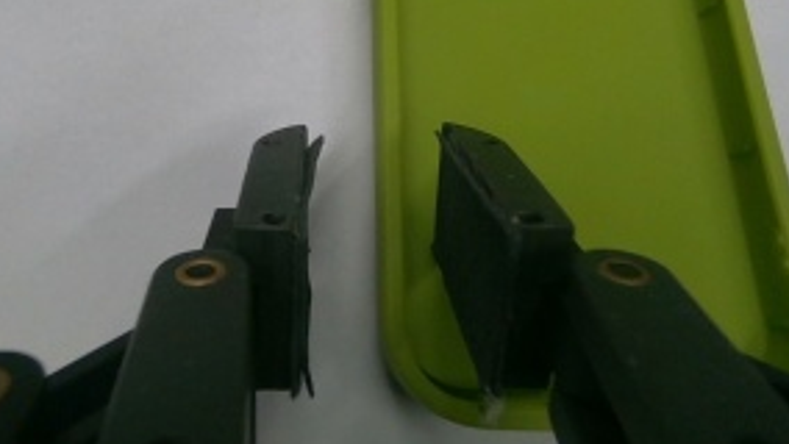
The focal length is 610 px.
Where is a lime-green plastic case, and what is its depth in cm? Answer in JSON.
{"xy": [568, 43], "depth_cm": 13.3}
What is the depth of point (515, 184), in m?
0.079
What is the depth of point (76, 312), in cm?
11.2
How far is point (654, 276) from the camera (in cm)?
6.8
